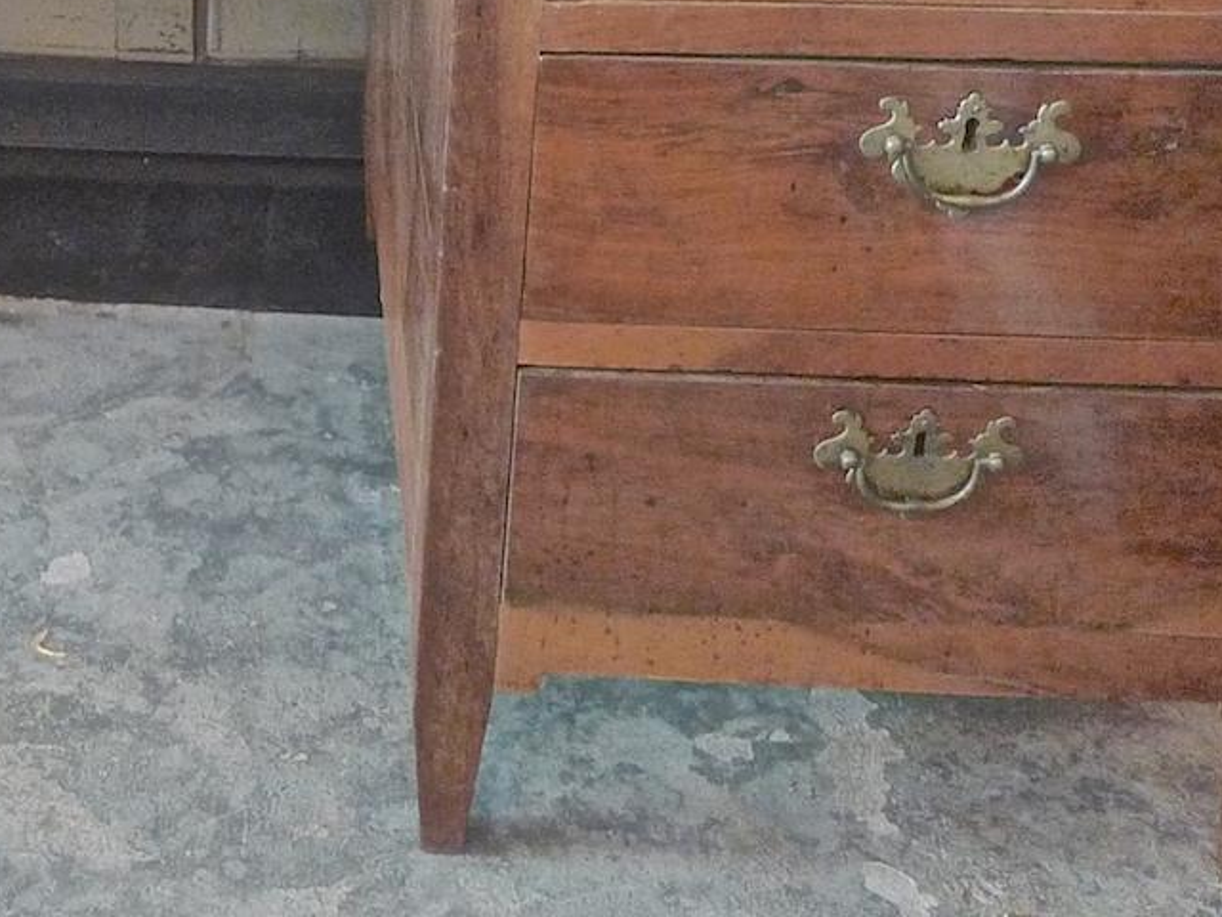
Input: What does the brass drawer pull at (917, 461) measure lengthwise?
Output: 0.12 m
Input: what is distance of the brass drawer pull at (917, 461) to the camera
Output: 1.82 m
